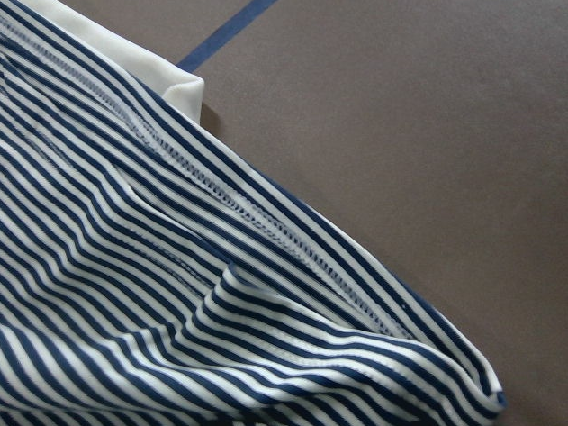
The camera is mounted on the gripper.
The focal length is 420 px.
Question: From the camera, how far is the surface at (x=230, y=73)? No need to be exact. Tell me briefly.
Answer: 207 mm.

Question: At what distance from the camera does the surface at (x=414, y=80) appear? No need to be exact. Tell me briefly.
Answer: 191 mm or so.

Question: how far apart the surface at (x=401, y=376) and the surface at (x=228, y=74)
No need to be exact. Tell me briefly.
Answer: Close to 156 mm.

